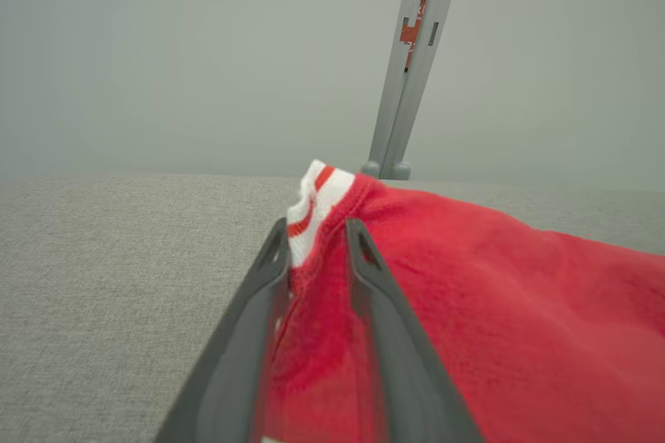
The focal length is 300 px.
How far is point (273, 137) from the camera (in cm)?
58.2
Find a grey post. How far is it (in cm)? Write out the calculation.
Location: (402, 93)
Edge pixels: (384, 82), (423, 91)
Span in pixels = sqrt((423 - 384)^2 + (91 - 82)^2) = 40 px
Real span: about 7.5 cm
Depth = focal length * real span / span in pixels = 300 * 7.5 / 40 = 56.2 cm
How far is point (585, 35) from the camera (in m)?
0.490
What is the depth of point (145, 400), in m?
0.137
